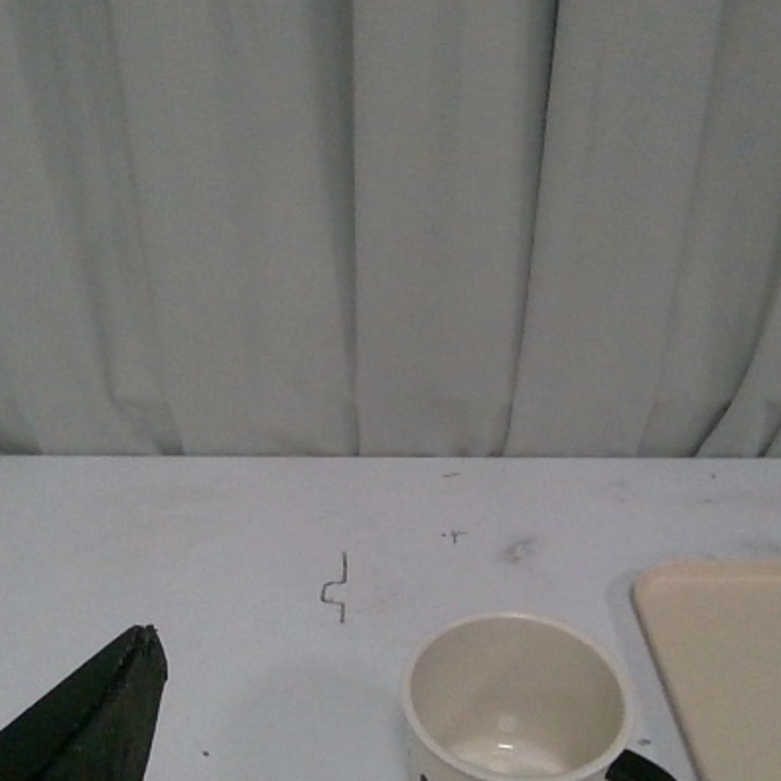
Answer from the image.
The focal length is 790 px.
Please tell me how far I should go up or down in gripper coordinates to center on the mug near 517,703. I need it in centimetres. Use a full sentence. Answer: The gripper's vertical error to the mug near 517,703, expressed in its own frame, is 21.7 cm down.
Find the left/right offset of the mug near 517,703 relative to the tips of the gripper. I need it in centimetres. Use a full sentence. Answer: Measured left/right from the fingertips, the mug near 517,703 sits 5.0 cm right.
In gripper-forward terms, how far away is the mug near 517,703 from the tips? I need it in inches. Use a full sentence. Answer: Along the tool axis, the mug near 517,703 sits beyond the tool tip by 7.6 in.
